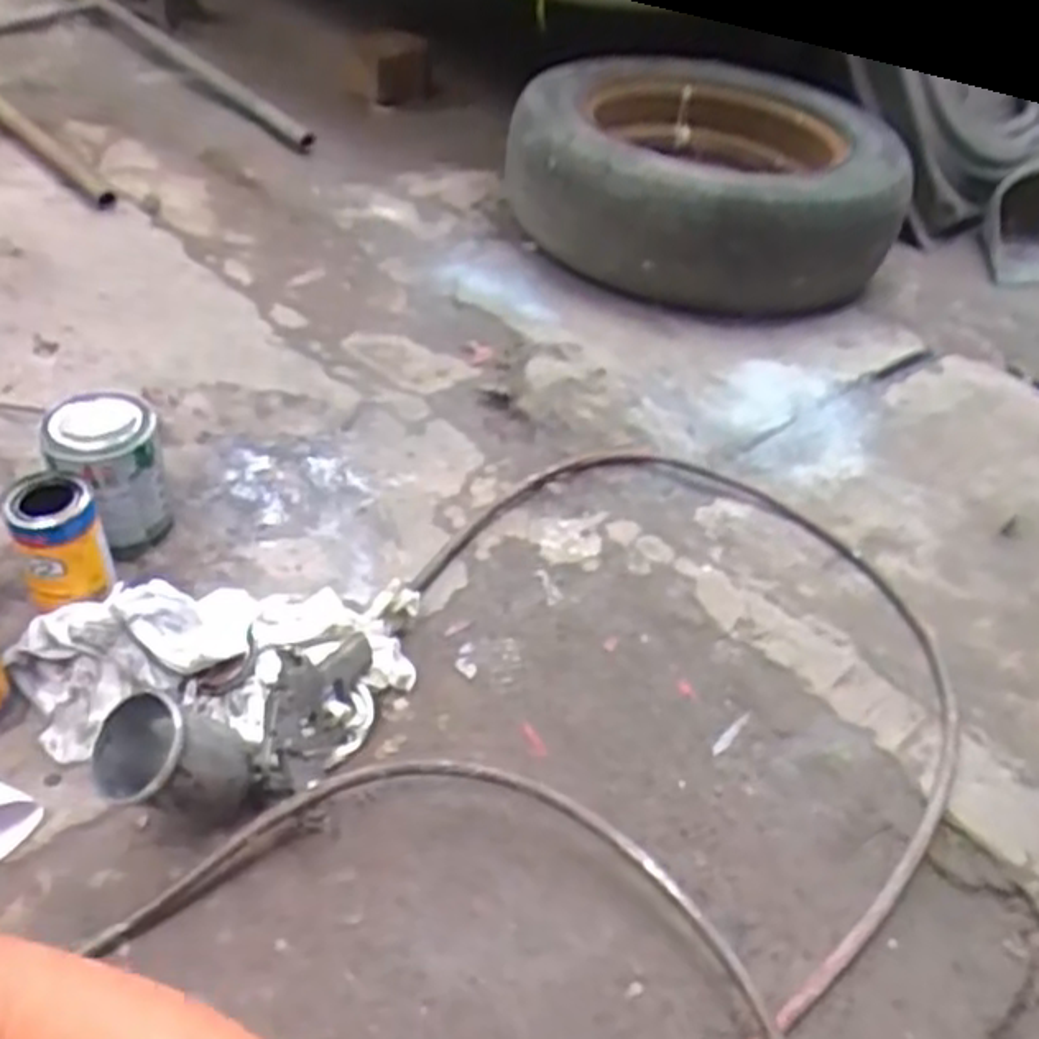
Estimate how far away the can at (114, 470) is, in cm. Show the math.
Endpoints: (115, 391), (115, 557)
Actual size ≈ 15.9 cm
Apparent size = 557 - 391 = 166 px
Focal length ≈ 1030 px
Depth = focal length × actual size / apparent size = 1030 × 15.9 / 166 = 98.7 cm
